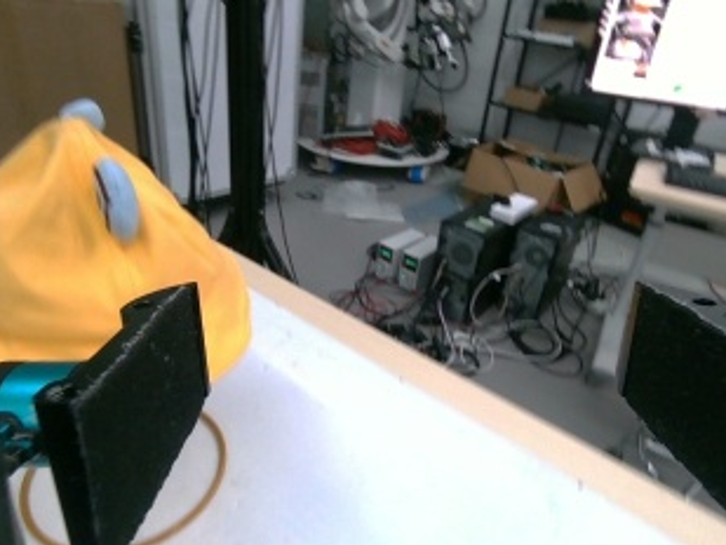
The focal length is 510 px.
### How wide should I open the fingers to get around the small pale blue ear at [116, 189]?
19mm

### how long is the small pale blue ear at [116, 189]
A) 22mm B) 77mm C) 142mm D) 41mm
D

